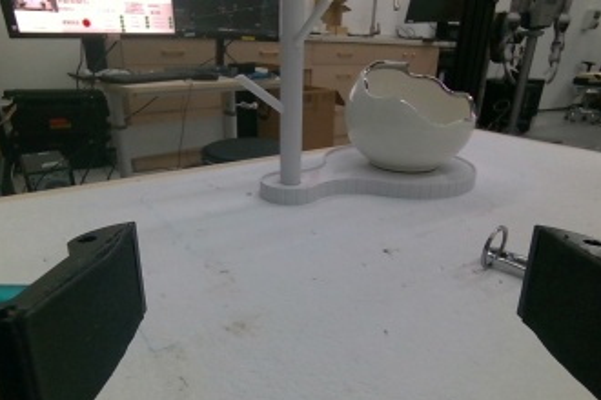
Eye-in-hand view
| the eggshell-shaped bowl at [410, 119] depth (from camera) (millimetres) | 368 |
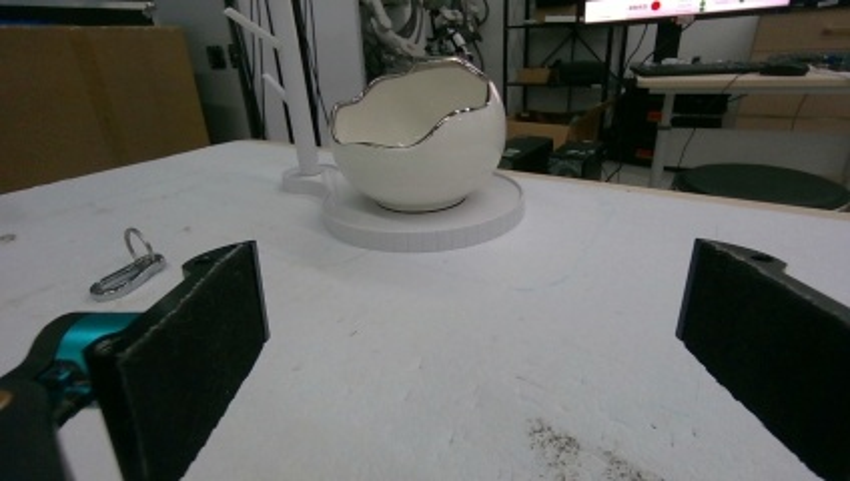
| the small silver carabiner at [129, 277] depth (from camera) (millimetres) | 278 |
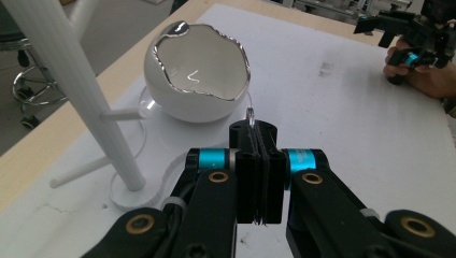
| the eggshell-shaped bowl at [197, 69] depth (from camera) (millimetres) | 334 |
